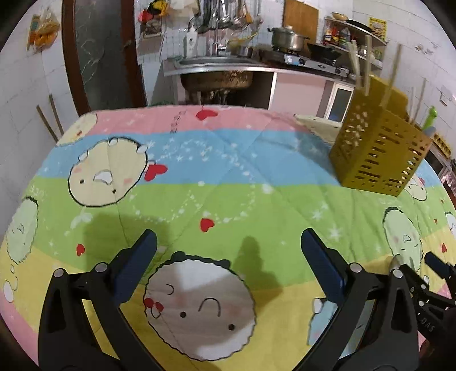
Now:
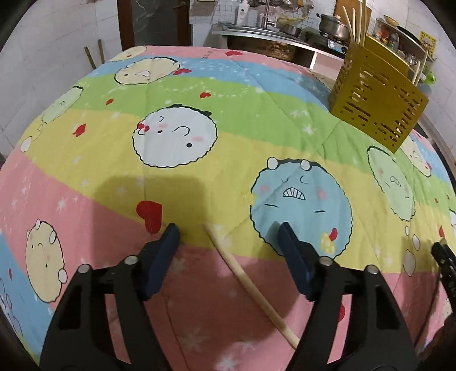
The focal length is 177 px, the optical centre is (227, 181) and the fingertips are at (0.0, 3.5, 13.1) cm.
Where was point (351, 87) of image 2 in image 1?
[366, 156]
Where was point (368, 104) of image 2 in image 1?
[379, 167]
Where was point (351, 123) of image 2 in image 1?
[361, 187]
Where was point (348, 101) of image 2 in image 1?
[360, 170]
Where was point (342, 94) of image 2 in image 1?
[355, 165]
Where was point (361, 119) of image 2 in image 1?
[371, 182]
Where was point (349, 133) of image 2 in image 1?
[366, 210]
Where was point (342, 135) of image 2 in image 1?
[362, 219]
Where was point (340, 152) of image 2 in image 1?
[365, 247]
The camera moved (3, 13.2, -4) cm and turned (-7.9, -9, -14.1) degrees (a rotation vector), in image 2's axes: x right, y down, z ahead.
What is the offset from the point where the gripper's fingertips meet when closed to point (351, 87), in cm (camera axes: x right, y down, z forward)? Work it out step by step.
Match in image 1: (366, 156)
Lens distortion: too large to triangulate
Depth ≈ 18.4 cm
Right of the camera ≈ 18.3 cm
Down from the camera ≈ -13.9 cm
Offset = (right, down, depth) - fingertips = (18.3, -13.9, 18.4) - (0.0, 3.5, 13.1) = (18.3, -17.4, 5.3) cm
Would closing now pinch that exact spot? no
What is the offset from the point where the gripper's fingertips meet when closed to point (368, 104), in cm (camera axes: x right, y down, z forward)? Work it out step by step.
Match in image 1: (379, 167)
Lens distortion: too large to triangulate
Depth ≈ 18.6 cm
Right of the camera ≈ 21.4 cm
Down from the camera ≈ -11.8 cm
Offset = (right, down, depth) - fingertips = (21.4, -11.8, 18.6) - (0.0, 3.5, 13.1) = (21.4, -15.3, 5.5) cm
Would closing now pinch that exact spot? no
